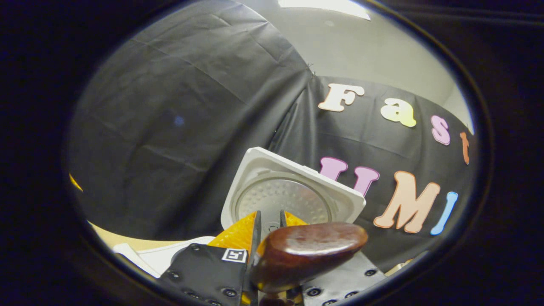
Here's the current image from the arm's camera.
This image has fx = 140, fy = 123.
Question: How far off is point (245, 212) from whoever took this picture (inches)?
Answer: 7.4

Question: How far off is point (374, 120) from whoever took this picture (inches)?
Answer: 22.5

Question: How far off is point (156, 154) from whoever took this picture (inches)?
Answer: 14.9

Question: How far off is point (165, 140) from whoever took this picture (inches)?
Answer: 15.7

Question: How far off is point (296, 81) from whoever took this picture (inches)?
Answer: 33.0

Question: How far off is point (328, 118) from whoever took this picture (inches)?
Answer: 28.2

